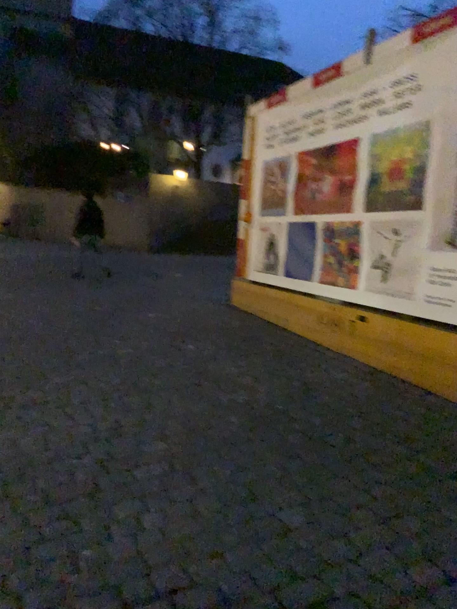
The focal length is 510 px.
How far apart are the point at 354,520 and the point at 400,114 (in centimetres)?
306

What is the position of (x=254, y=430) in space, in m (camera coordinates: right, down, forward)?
(0.16, 0.78, 2.96)

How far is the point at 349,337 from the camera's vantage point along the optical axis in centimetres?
441

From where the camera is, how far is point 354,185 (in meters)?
4.40

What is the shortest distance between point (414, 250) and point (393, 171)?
69cm

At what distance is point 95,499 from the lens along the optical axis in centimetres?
226

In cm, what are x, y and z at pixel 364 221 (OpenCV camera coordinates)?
(116, -65, 429)

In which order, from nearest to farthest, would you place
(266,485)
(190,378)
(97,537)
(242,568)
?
1. (242,568)
2. (97,537)
3. (266,485)
4. (190,378)

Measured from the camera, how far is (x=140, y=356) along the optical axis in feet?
14.4

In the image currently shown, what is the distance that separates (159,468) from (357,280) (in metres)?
2.61

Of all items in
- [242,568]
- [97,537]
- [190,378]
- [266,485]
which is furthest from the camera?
[190,378]

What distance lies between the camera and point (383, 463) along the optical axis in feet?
8.54

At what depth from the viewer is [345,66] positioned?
4.60 metres

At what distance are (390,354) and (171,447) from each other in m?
2.02

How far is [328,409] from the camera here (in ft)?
10.7

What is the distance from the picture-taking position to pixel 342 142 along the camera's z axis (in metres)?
4.59

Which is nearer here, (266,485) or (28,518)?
(28,518)

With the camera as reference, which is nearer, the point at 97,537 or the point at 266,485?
the point at 97,537

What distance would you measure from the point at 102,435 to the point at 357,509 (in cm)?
144

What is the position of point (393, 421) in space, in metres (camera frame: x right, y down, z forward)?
(1.01, 0.75, 3.09)

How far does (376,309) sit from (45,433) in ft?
8.80

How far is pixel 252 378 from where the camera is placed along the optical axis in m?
3.87
